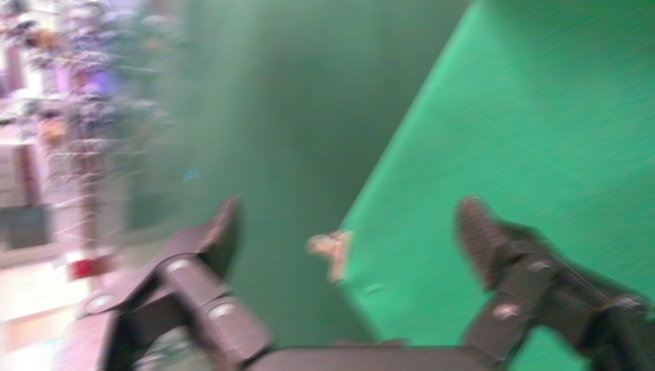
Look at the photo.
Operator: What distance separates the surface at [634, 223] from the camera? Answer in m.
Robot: 0.244 metres
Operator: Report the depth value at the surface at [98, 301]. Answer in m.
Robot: 0.091 metres
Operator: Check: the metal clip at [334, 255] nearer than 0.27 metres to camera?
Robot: No
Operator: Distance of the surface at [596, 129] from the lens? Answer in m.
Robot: 0.255 metres
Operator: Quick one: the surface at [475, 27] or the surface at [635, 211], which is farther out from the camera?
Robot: The surface at [475, 27]
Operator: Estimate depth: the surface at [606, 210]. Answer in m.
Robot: 0.256 metres
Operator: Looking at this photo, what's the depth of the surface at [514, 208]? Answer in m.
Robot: 0.305 metres
